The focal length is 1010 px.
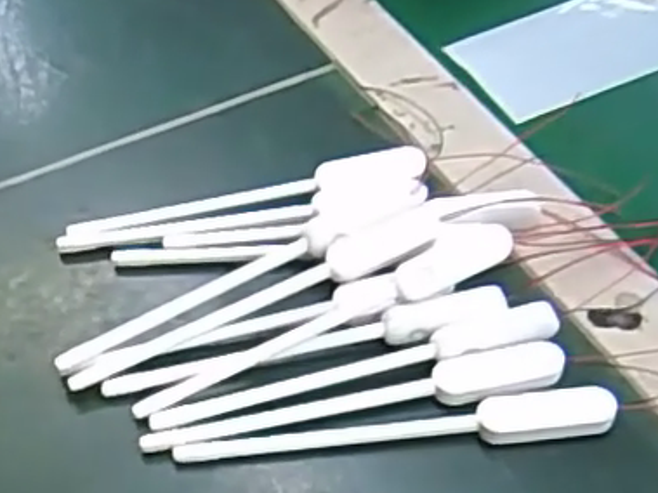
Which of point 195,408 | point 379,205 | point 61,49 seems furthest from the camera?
point 61,49

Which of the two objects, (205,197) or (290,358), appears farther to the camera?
(205,197)

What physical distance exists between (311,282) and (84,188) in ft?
0.372

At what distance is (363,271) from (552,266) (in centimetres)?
7.2

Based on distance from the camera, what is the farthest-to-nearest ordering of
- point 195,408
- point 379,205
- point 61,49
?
point 61,49 → point 379,205 → point 195,408

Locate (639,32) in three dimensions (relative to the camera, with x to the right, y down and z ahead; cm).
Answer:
(16.0, -11.0, 54.2)

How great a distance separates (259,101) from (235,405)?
0.532 ft

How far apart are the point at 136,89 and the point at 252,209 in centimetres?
10.0

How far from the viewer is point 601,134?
438 millimetres

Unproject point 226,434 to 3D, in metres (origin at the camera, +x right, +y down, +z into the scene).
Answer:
(-0.035, 0.064, 0.336)

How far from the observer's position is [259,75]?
465mm

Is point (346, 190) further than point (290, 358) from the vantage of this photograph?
Yes

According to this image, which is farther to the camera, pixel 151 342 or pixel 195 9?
pixel 195 9

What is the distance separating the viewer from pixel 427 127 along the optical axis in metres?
0.443

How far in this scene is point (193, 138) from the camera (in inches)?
17.42

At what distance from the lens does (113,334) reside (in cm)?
35.6

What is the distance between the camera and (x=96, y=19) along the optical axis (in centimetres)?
49.5

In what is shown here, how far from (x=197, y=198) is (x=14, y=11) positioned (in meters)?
0.170

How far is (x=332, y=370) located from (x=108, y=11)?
243 mm

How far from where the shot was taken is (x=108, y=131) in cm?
44.2

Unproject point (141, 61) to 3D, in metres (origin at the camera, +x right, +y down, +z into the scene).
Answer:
(-0.088, -0.087, 0.474)

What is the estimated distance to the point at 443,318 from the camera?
1.178 ft

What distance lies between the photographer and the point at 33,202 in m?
0.410
